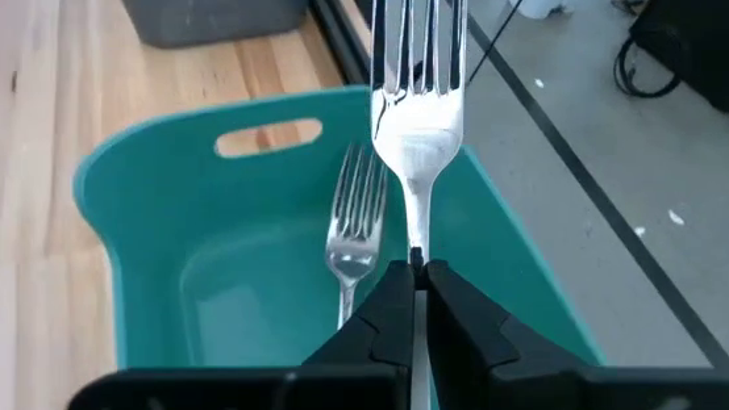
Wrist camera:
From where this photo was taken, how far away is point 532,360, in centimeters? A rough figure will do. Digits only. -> 6
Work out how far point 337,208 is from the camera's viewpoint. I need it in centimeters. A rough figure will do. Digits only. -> 21
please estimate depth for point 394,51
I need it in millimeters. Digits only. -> 115
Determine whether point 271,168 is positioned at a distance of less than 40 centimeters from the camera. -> Yep.
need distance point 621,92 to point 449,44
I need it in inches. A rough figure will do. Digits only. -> 75
